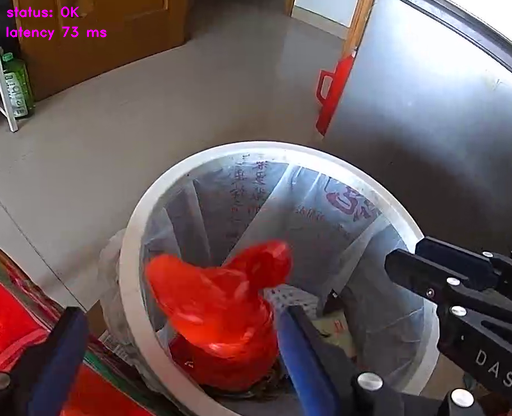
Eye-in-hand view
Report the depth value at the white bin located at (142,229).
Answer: 21.2 cm
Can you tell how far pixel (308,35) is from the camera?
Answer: 200.3 cm
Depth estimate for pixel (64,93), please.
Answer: 104.0 cm
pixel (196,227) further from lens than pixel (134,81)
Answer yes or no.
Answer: No
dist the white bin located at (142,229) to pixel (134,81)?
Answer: 113.7 cm
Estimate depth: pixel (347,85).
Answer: 61.3 cm
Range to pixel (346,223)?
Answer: 32.5 cm
